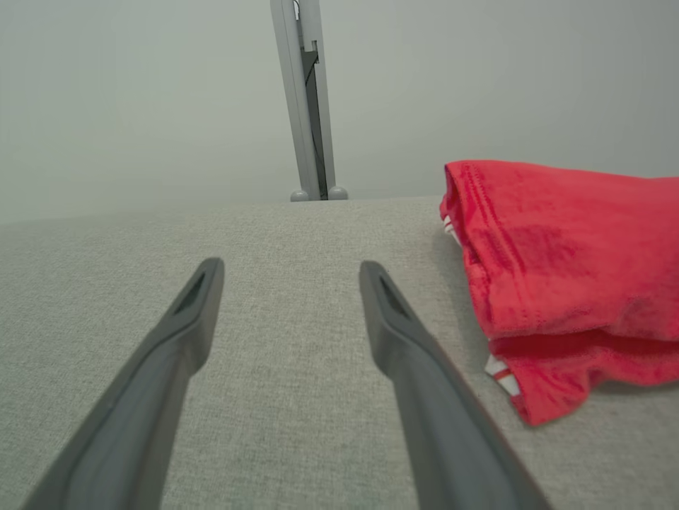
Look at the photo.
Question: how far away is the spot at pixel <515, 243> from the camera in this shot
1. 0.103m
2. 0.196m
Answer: 2

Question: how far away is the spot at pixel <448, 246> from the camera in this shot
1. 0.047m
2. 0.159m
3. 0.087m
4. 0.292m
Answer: 4

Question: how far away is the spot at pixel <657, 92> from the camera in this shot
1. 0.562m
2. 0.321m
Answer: 1

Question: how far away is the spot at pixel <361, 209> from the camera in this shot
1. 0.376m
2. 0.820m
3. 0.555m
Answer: 1

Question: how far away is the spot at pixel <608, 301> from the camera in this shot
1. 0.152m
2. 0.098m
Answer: 1

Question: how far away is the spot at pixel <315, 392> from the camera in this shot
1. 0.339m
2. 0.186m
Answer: 2

